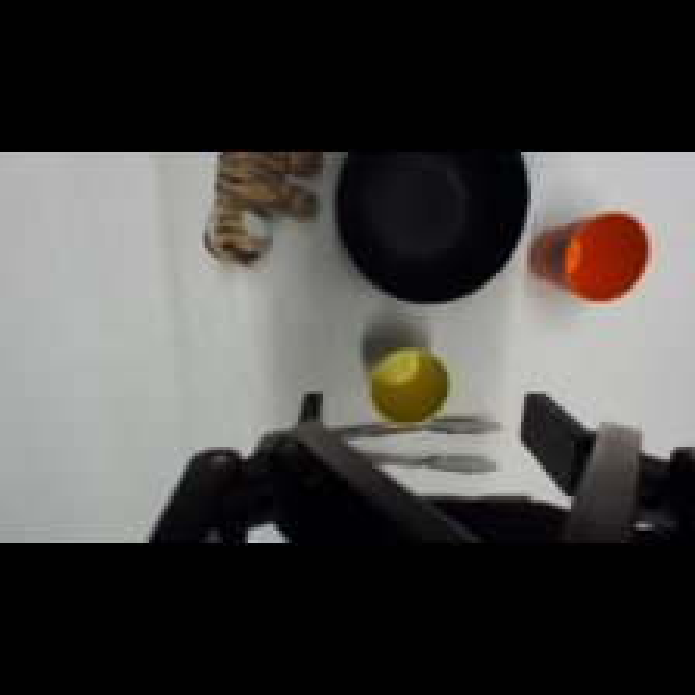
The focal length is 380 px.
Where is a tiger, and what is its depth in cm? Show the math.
Pixel: (249, 187)
Opposite edges: (215, 207), (318, 207)
Size in the image = 318 - 215 = 103 px
True size ≈ 9.5 cm
Distance = focal length × true size / size in the image = 380 × 9.5 / 103 = 35.0 cm
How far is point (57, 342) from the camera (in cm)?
40.6
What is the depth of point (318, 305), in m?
0.414
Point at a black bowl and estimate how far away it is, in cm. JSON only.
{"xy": [423, 228], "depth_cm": 39.8}
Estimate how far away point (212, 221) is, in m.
0.342
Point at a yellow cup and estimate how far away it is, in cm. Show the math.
Pixel: (408, 386)
Opposite edges: (370, 389), (448, 389)
Size in the image = 448 - 370 = 78 px
True size ≈ 8.4 cm
Distance = focal length × true size / size in the image = 380 × 8.4 / 78 = 40.9 cm
